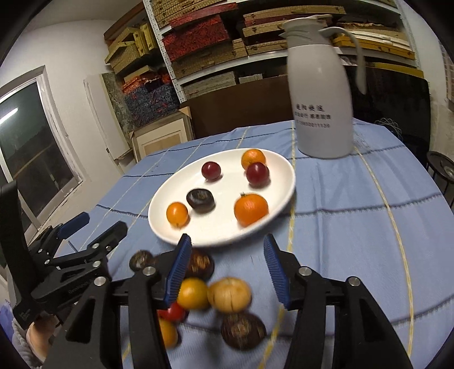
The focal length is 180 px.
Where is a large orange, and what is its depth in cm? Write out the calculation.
Position in the image: (251, 206)
Endpoints: (235, 216), (264, 198)
Span in pixels = sqrt((264 - 235)^2 + (216 - 198)^2) = 34 px
Physical span: about 4.3 cm
Depth = focal length * physical span / span in pixels = 180 * 4.3 / 34 = 22.8 cm
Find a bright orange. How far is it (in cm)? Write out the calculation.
Position in the image: (252, 155)
Endpoints: (241, 161), (264, 154)
Span in pixels = sqrt((264 - 241)^2 + (161 - 154)^2) = 24 px
Physical span: about 4.4 cm
Depth = focal length * physical span / span in pixels = 180 * 4.4 / 24 = 33.0 cm
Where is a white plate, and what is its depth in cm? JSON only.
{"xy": [218, 227], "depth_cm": 24.9}
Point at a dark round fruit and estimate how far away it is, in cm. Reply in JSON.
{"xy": [243, 331], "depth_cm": 11.6}
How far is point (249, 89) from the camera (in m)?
0.967
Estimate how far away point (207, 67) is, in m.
0.936
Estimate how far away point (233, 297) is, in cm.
13.6
